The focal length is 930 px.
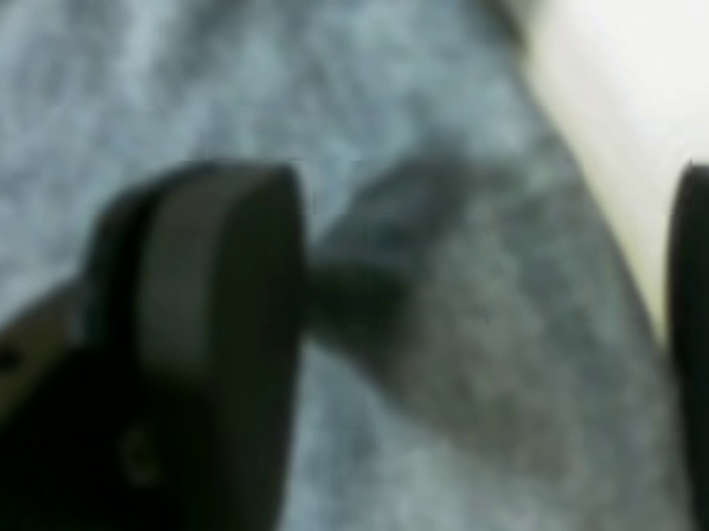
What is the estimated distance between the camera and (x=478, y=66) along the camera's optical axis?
0.407 ft

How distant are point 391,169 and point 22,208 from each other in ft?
0.198

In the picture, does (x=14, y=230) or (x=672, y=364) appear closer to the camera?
(x=672, y=364)

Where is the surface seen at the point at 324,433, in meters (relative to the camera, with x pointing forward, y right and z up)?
(0.130, -0.004, -0.023)

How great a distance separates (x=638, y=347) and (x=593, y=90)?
0.035 meters

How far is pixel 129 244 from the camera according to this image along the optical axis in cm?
8.8

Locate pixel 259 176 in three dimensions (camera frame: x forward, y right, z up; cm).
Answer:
(9.8, -0.9, 0.9)

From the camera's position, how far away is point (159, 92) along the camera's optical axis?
0.469 feet

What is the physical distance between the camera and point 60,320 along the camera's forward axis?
3.45 inches

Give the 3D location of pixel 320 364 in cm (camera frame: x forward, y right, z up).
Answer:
(12.5, -0.4, -1.3)

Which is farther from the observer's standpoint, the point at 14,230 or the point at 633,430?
the point at 14,230

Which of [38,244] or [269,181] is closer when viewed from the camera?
[269,181]

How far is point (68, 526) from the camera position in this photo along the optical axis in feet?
0.270

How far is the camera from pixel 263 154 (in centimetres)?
13.6

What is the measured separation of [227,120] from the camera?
13.9 cm

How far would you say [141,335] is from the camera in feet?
0.280

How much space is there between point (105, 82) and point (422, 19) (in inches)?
1.99

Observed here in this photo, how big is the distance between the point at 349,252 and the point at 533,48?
0.121 feet

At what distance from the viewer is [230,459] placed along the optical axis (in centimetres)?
8.9

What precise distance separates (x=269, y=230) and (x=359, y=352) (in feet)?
0.094

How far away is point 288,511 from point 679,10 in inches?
3.46
